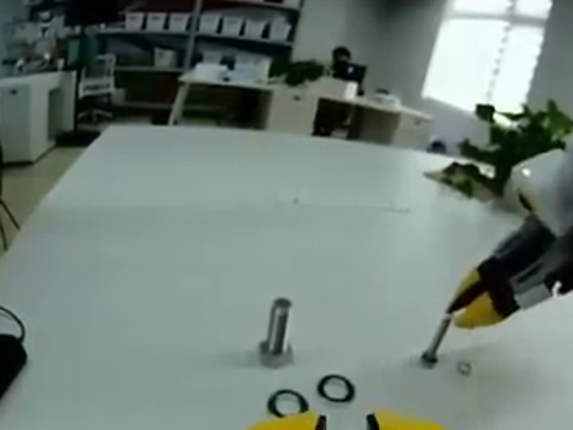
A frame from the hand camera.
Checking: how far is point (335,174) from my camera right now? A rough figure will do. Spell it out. eighty-nine centimetres
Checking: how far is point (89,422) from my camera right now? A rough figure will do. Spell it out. twenty-three centimetres
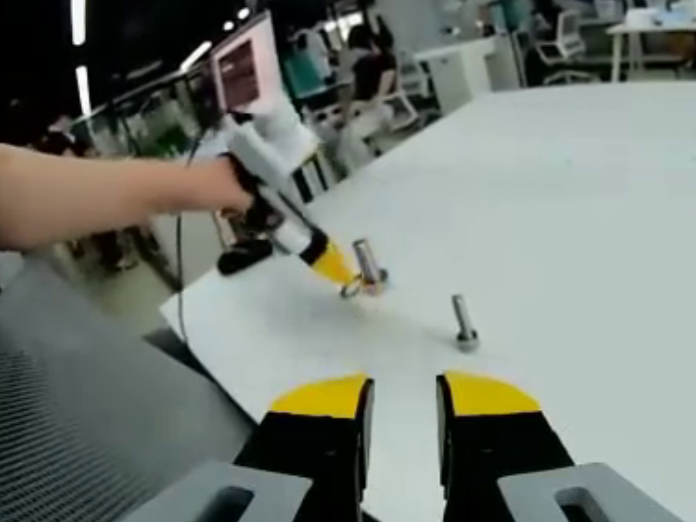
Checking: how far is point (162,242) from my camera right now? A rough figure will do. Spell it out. two hundred twelve centimetres
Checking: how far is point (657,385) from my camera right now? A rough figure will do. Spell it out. twenty-two centimetres
